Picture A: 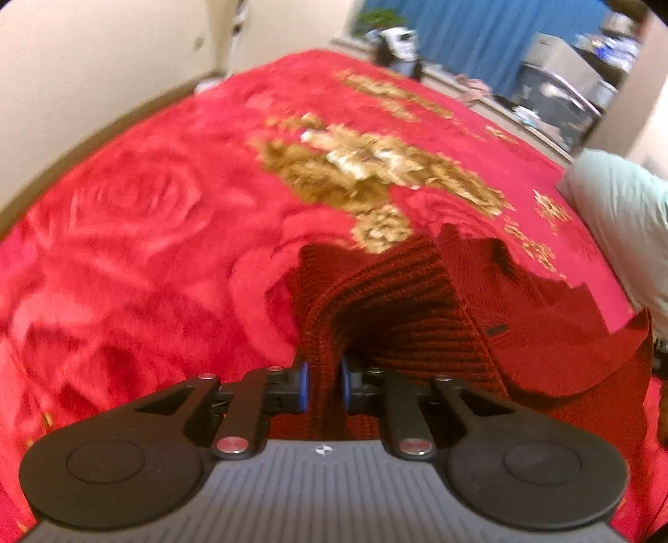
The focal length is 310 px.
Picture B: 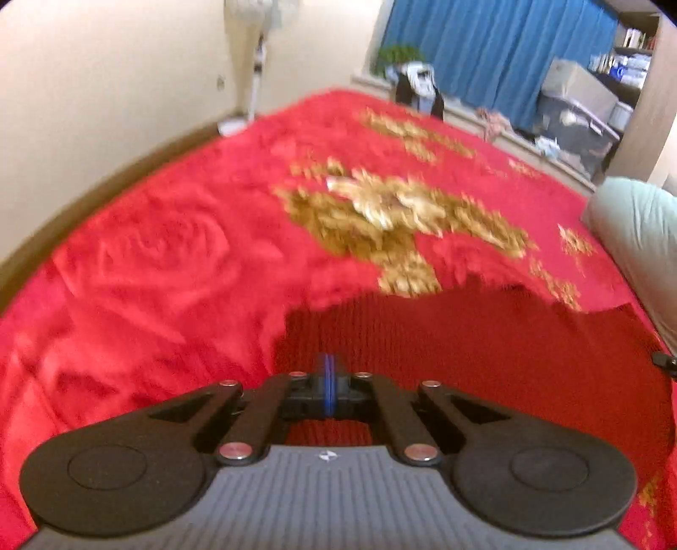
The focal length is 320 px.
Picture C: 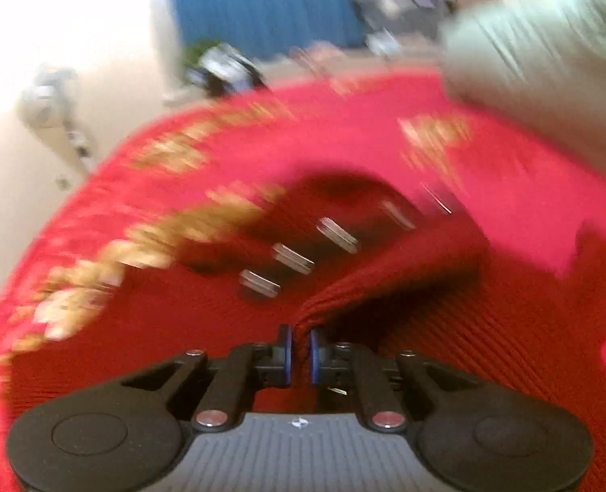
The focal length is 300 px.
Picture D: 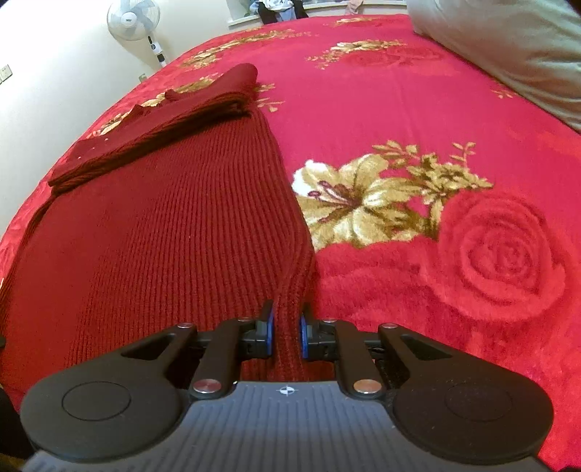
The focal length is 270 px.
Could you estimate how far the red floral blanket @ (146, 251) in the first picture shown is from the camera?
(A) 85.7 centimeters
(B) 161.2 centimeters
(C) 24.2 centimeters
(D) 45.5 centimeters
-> (C)
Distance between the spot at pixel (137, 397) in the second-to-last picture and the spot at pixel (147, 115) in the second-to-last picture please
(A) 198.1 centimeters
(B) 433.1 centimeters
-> (A)
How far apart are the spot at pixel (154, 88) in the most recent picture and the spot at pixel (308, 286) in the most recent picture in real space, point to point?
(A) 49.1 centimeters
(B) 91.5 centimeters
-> (B)
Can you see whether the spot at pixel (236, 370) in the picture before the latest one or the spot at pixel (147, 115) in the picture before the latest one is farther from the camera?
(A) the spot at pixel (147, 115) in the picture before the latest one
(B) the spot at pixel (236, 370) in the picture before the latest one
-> (A)
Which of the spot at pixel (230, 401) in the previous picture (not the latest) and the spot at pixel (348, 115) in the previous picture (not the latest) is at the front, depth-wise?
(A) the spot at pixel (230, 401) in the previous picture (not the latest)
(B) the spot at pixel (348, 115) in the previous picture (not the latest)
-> (A)
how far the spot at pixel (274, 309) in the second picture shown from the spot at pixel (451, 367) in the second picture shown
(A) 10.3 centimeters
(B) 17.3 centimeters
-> (B)
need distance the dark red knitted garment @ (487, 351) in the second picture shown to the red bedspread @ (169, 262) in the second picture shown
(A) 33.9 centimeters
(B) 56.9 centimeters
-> (A)
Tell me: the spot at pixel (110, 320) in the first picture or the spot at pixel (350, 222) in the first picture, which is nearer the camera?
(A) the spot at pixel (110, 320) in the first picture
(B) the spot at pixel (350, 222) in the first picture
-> (A)
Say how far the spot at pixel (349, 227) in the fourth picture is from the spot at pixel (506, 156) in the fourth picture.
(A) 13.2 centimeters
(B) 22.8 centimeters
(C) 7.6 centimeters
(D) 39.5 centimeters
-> (B)
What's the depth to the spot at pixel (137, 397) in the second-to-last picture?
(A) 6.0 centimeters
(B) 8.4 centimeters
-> (A)
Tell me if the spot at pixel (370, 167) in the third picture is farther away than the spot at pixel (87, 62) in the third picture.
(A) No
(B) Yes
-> (A)
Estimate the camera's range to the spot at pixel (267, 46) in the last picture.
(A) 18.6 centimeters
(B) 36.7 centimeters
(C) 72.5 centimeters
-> (C)
